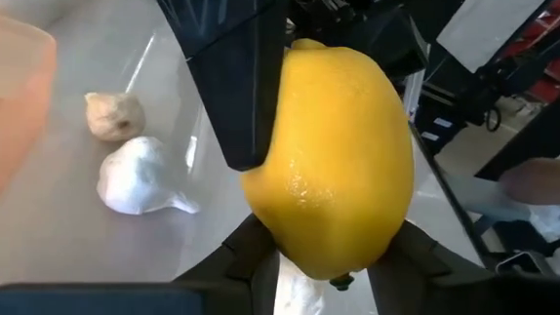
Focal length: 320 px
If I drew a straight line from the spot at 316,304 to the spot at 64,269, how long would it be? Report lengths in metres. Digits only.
0.154

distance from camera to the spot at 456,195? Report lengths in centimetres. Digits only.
44.8

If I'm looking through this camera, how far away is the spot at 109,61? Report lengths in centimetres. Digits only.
34.2

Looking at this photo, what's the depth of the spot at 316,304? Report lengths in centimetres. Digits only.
20.0

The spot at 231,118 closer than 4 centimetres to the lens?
No.

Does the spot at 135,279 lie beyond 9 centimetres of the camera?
Yes.

